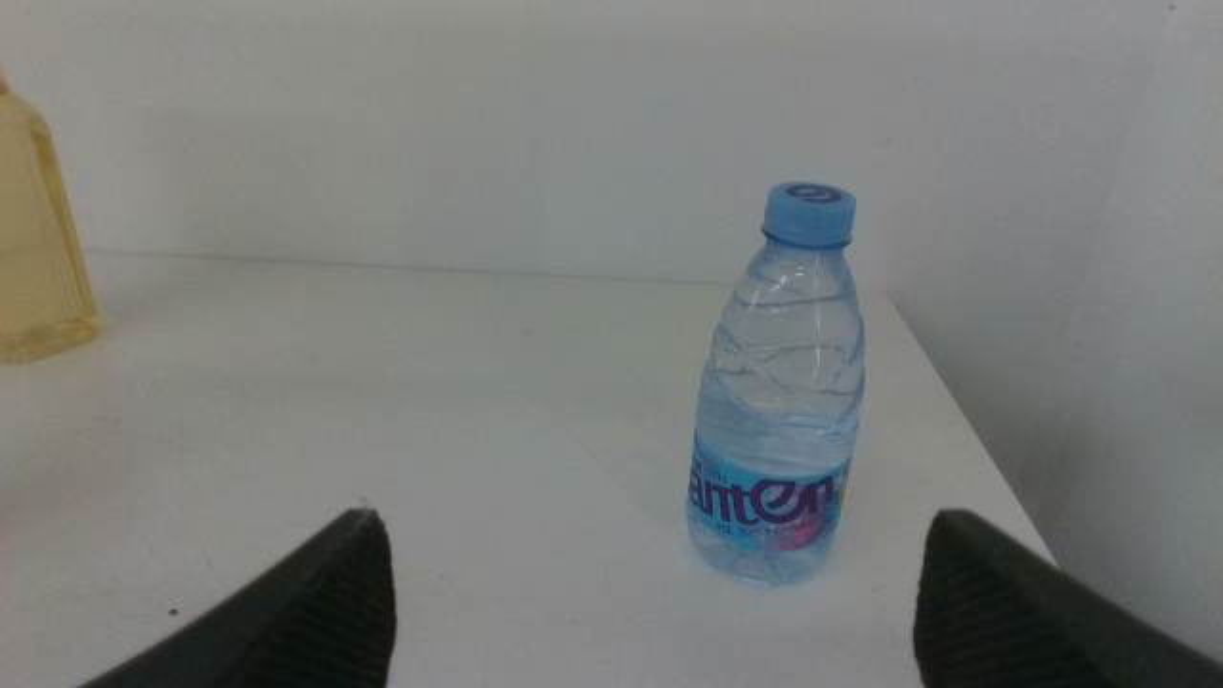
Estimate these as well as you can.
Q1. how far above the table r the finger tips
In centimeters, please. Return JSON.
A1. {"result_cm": 18.1}

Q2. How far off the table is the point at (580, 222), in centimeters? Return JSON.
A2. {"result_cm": 4.2}

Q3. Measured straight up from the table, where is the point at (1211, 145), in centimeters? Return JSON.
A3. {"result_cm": 15.7}

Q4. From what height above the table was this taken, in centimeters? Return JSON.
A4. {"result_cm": 26.3}

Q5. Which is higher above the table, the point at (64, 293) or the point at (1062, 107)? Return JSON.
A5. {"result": "point at (1062, 107)"}

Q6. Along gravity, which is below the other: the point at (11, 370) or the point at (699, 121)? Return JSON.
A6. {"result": "point at (11, 370)"}

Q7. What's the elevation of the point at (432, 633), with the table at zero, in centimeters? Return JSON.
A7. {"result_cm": 0.0}

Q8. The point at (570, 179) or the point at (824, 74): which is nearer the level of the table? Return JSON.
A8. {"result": "point at (570, 179)"}

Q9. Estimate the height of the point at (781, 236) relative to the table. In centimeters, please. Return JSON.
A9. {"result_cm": 15.8}

